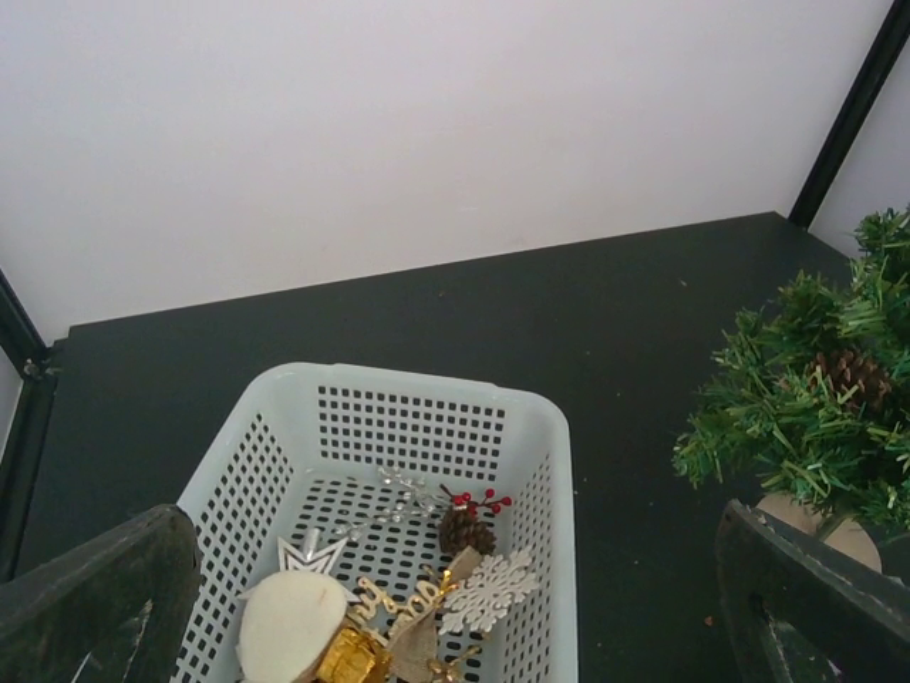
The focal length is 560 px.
If you push the white round ornament toward the centre of the photo, on which side of it are you, right or left? Answer: left
Would light from a torch held at the white round ornament have to travel left or right across the picture to reach the snowflake? Answer: right
Does moving the silver star to the image centre require decreasing its x-coordinate? Answer: no
An arrow drawn on the photo from the silver star to the berry pine cone points which way horizontally, left or right? Answer: right
From the camera's spot, on which side of the gold gift should I tell someone to look for the snowflake, right or left? Answer: right
